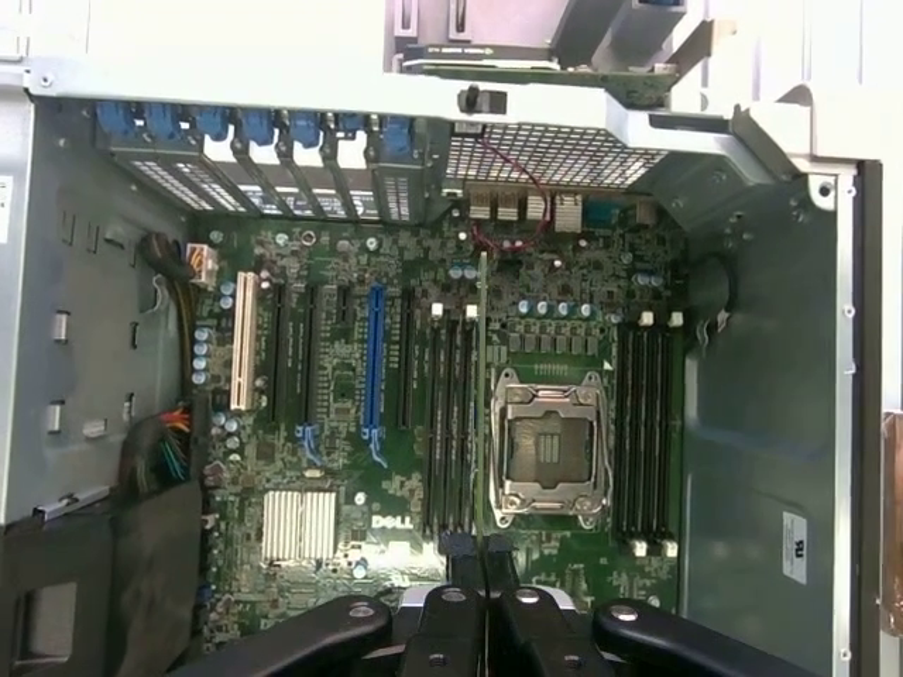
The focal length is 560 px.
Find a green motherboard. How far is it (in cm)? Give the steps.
Location: (340, 473)
Endpoints: (209, 433), (680, 420)
Apparent size = sqrt((680 - 209)**2 + (433 - 420)**2) = 471 px
True size ~ 30.4 cm
Depth = focal length * true size / apparent size = 560 * 30.4 / 471 = 36.1 cm
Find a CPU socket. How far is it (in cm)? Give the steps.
Location: (550, 450)
Endpoints: (549, 513), (551, 385)
Apparent size = sqrt((551 - 549)**2 + (513 - 385)**2) = 128 px
True size ~ 8.3 cm
Depth = focal length * true size / apparent size = 560 * 8.3 / 128 = 36.3 cm
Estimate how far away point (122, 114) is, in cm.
23.8
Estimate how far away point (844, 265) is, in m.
0.228
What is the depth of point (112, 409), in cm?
27.8
